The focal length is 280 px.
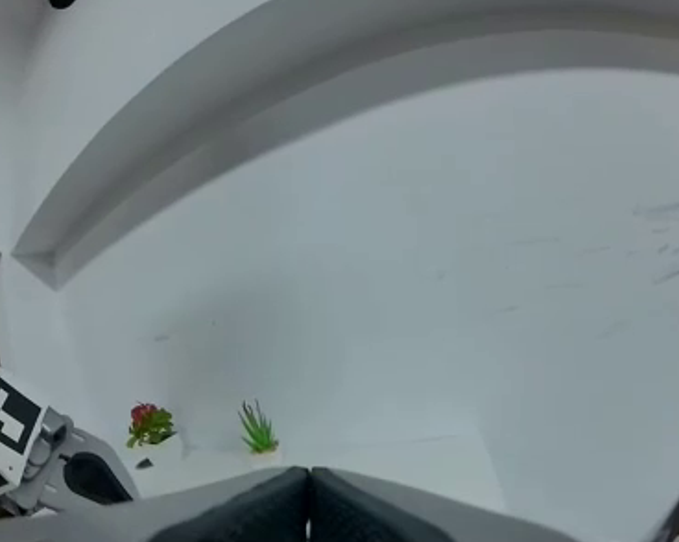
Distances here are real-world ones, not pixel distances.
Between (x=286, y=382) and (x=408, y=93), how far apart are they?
0.57 meters

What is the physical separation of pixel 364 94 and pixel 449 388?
528 millimetres

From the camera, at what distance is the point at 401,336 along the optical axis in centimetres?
44.2

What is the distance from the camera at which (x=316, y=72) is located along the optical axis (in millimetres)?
514

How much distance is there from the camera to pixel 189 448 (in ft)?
1.74

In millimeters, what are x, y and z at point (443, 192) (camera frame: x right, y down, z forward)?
(165, -128, 442)

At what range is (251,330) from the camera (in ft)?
1.68

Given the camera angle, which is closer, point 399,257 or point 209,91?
point 399,257

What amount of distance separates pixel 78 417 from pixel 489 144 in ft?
4.57

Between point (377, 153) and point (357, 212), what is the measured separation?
4.25 inches

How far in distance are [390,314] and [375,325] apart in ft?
0.10

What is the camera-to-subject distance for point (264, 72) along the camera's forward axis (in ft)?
1.68

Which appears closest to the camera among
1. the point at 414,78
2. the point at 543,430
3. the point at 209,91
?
the point at 543,430

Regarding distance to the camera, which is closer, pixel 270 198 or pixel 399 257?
pixel 399 257

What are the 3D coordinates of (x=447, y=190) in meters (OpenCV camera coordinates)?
(0.171, -0.131, 0.441)

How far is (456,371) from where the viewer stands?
1.361 ft

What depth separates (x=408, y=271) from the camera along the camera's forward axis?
0.45m

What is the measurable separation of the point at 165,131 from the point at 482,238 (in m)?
0.68

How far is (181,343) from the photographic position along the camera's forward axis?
56.0 cm

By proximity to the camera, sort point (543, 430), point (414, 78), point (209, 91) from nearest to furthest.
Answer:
point (543, 430), point (414, 78), point (209, 91)

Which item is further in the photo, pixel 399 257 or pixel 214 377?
pixel 214 377

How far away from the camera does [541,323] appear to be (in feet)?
1.27

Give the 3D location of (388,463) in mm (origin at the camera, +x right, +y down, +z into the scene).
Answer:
(84, 298, 370)
